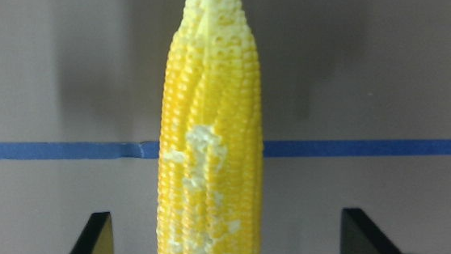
alignment offset from the gripper's centerline to the corn	0.005 meters left; 0.039 meters up
